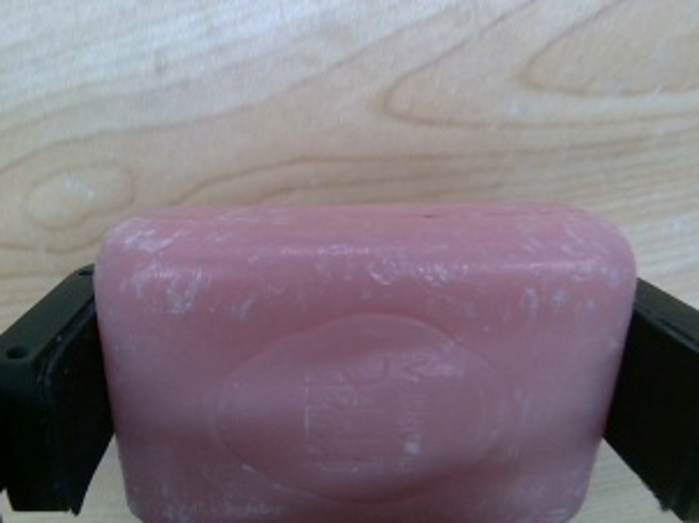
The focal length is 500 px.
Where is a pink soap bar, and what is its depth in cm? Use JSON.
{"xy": [364, 352], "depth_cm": 7.1}
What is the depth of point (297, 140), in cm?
10.3
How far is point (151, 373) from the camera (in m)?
0.074
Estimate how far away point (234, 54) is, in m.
0.099
